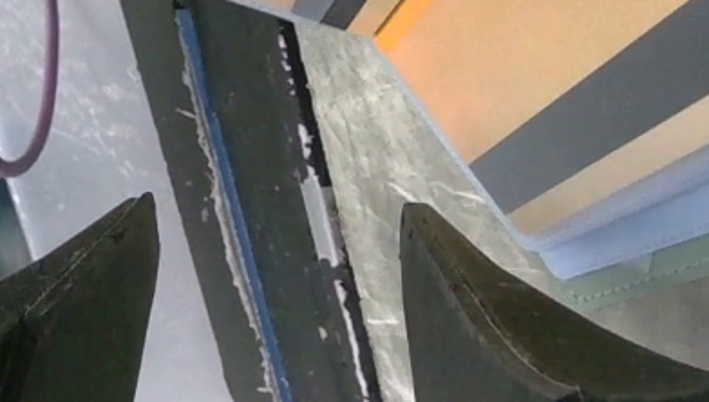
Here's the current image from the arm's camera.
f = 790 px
1. the surface at [467, 69] further from lens than the surface at [673, 96]
True or false?
true
2. What is the distance between the camera and the surface at [568, 66] in m?
0.138 m
3. Quick one: depth of the surface at [11, 22] in m?
0.503 m
4. What distance is the surface at [386, 377] from the camera at in m?
0.261 m
5. Find the distance between the surface at [395, 234] and the surface at [11, 22]. Report lengths in m.
0.388 m
